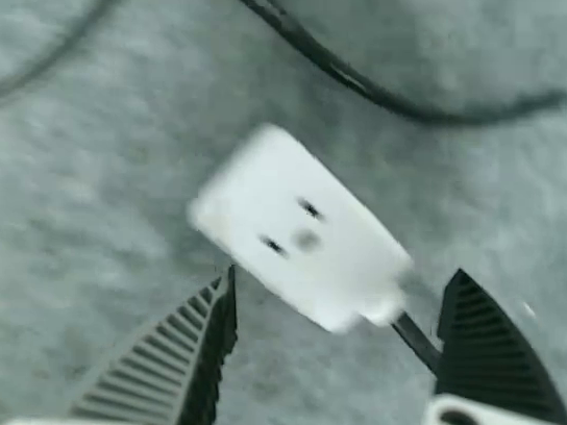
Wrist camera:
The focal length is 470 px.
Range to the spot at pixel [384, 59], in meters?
0.119 meters.
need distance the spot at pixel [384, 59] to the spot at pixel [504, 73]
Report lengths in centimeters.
3.4 centimeters.
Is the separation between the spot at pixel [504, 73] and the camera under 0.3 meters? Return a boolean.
True
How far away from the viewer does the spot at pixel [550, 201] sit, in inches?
5.4 inches.
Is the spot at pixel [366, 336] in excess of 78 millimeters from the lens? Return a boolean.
True
